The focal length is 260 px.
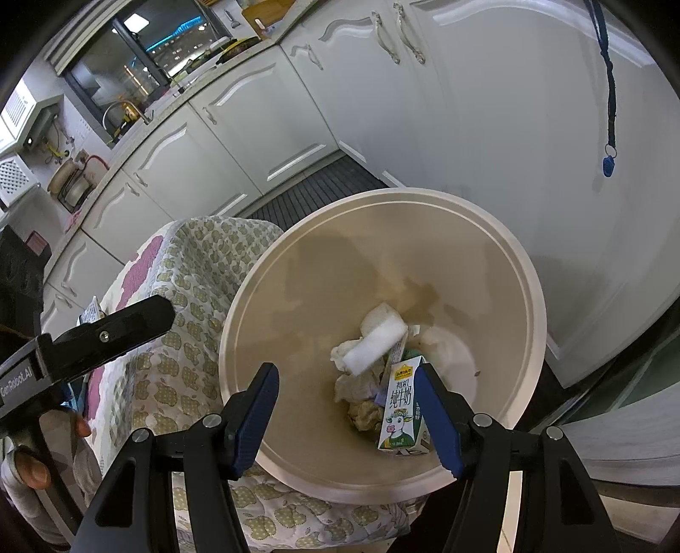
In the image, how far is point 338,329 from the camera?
36.9 cm

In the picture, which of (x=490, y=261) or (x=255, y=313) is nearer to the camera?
(x=490, y=261)

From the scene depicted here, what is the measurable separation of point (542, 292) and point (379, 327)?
0.220 metres

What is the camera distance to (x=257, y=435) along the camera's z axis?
80mm

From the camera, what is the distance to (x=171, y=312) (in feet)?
0.360

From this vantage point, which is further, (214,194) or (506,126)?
(214,194)

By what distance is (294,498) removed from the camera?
0.146 meters

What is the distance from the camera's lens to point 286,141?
1079mm

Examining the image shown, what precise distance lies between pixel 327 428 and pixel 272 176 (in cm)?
124.4

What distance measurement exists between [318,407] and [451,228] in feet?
0.834

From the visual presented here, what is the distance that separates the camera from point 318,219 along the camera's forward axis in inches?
10.47

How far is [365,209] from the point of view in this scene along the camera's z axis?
0.844 feet

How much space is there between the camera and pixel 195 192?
1.091 metres

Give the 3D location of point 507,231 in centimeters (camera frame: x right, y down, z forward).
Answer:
(12.4, -5.3, 16.4)

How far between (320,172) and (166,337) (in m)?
1.244

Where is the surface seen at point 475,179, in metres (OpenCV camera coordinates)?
(0.219, -0.201, 0.359)

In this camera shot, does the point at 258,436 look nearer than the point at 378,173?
Yes

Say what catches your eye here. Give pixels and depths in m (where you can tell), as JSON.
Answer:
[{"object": "small printed packet", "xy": [92, 313]}, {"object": "white foam block", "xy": [374, 345], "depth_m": 0.325}, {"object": "round cream plastic bin", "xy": [531, 281], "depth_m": 0.139}]
